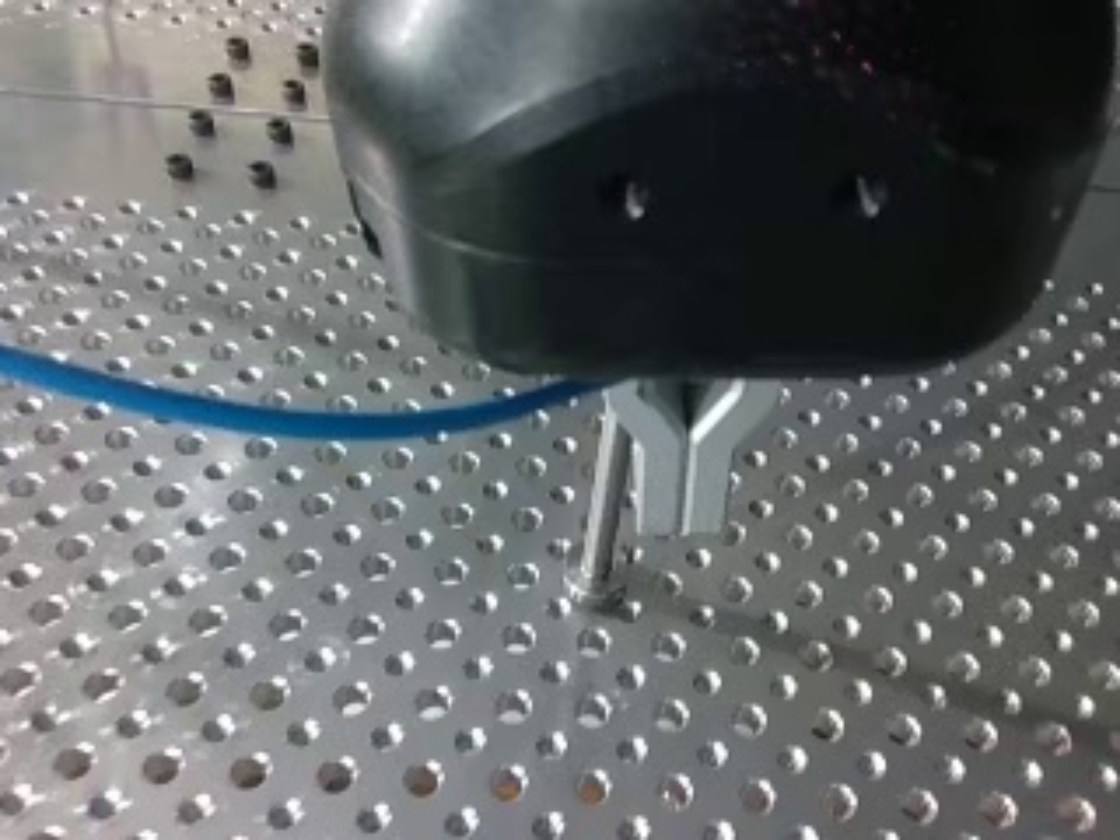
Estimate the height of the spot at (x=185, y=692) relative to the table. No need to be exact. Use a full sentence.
The spot at (x=185, y=692) is 0.00 meters above the table.
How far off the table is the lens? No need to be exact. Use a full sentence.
The camera is 0.24 meters above the table.
